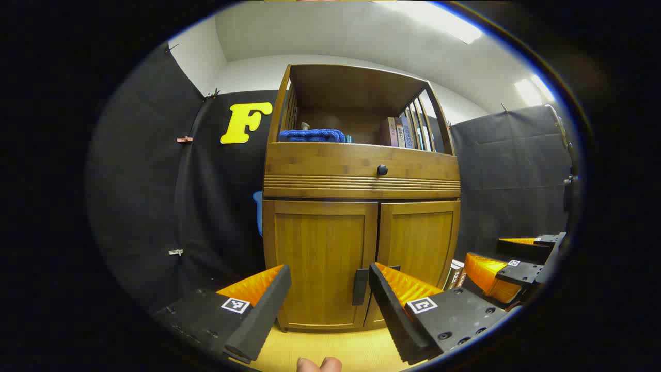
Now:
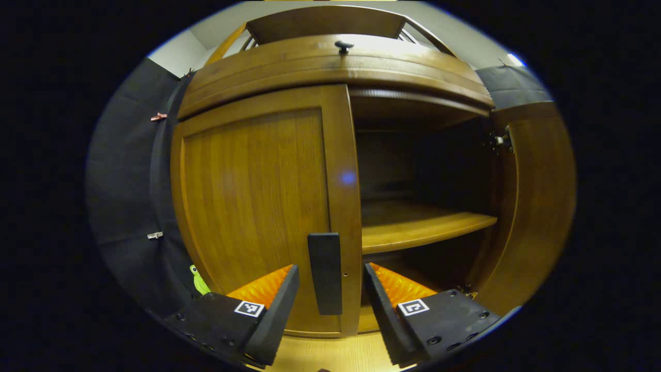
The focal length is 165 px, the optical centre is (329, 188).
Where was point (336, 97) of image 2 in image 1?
[373, 203]
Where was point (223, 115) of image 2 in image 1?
[312, 203]
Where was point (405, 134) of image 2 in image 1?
hidden
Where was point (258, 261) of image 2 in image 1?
[323, 277]
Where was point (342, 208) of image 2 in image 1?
[368, 252]
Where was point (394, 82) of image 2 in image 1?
[400, 192]
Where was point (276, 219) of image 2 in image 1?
[339, 257]
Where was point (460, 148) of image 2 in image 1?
hidden
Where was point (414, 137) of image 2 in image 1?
hidden
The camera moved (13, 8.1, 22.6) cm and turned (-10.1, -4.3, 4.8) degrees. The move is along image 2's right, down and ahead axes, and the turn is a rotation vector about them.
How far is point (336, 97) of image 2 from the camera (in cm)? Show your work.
Same point in image 1: (373, 203)
Lens distortion: too large to triangulate
Depth ≈ 16.4 cm
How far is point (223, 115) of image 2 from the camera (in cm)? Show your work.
Same point in image 1: (312, 203)
Lens distortion: too large to triangulate
Depth ≈ 16.7 cm
